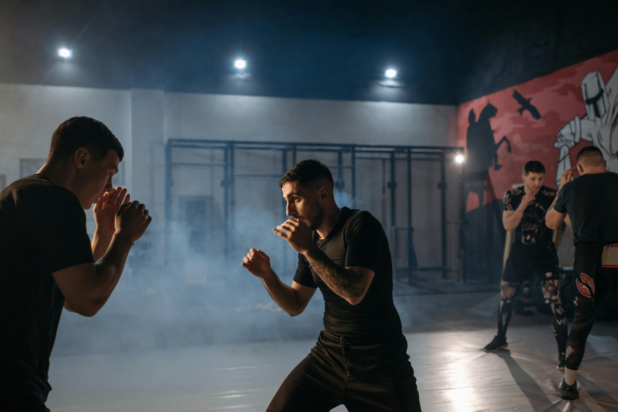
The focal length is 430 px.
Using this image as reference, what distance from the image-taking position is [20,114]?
7098mm

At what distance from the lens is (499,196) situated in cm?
765

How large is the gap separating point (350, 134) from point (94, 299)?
306 inches

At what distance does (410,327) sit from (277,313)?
168 centimetres

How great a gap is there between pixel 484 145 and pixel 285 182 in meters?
7.38

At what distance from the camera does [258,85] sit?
7910 mm

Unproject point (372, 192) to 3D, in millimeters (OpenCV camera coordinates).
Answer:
(1272, -276, 8555)

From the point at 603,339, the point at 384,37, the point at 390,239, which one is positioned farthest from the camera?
the point at 390,239

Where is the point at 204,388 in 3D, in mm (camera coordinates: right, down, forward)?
(-710, 1247, 2904)

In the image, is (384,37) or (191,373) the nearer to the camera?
(191,373)

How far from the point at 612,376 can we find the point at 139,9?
6804 millimetres

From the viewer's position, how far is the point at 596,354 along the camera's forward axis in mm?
3715

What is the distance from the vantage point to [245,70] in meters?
7.63

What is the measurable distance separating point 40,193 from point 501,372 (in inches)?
131

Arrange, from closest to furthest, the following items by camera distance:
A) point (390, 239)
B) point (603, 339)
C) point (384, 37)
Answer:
1. point (603, 339)
2. point (384, 37)
3. point (390, 239)

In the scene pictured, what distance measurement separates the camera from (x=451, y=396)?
2.79 metres

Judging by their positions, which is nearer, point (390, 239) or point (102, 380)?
point (102, 380)

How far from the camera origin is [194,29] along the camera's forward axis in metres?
6.57

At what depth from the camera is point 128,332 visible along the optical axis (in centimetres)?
443

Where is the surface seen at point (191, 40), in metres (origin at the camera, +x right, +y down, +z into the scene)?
(-1.88, -2.66, 6.82)

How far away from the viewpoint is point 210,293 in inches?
263

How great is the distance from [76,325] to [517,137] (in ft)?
23.2

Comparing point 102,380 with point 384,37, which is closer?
point 102,380
